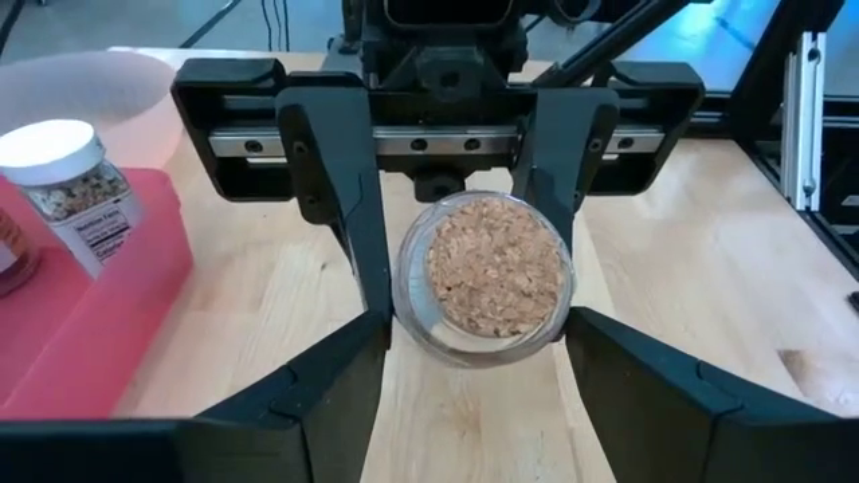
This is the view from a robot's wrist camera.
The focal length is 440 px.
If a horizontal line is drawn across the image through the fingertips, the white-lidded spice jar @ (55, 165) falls above it.
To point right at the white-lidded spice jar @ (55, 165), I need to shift 195 mm left and 20 mm up.
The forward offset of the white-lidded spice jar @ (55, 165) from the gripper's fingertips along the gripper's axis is 114 mm.
